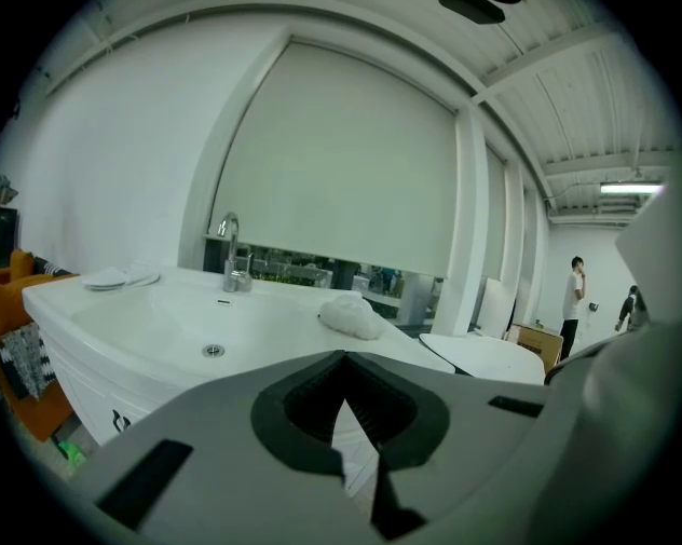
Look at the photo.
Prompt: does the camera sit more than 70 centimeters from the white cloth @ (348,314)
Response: no

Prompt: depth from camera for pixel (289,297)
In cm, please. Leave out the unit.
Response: 58.4

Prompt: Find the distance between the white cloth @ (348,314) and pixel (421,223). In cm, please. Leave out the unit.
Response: 88.6

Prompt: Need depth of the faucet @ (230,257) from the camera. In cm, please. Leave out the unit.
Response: 48.1

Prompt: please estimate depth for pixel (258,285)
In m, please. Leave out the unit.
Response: 0.578

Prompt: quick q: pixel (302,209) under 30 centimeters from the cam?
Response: no

